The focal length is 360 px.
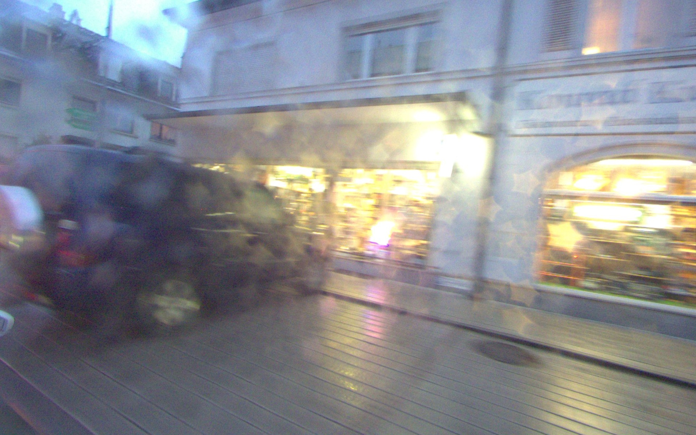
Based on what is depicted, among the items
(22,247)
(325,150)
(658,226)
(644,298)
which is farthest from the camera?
(325,150)

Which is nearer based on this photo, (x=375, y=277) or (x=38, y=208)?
(x=38, y=208)

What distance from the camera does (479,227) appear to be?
7378mm

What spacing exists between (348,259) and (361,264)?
41 centimetres

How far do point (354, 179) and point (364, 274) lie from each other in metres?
2.28

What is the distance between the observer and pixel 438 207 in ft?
25.6

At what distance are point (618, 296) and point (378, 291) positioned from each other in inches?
170

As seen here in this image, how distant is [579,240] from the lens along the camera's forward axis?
7.47m

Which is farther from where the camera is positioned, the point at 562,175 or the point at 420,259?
the point at 420,259

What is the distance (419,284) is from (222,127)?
295 inches

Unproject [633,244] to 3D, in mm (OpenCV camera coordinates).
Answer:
(5594, 318, 7045)

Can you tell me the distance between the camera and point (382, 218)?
29.5 feet

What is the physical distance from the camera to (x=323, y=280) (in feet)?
21.1

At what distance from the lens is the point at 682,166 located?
284 inches

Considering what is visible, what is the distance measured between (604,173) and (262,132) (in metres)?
8.53

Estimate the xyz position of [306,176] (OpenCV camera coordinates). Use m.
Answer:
(-1.41, -1.60, 11.69)

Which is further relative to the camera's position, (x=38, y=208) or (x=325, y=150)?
(x=325, y=150)

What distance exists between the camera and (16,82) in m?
17.0

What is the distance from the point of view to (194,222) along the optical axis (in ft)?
13.1

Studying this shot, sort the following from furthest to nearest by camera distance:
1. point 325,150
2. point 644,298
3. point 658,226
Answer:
point 325,150, point 658,226, point 644,298

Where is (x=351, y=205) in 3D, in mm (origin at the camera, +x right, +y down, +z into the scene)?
(55, -536, 9273)

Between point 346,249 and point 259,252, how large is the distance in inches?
175

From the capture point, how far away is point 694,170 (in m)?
6.53
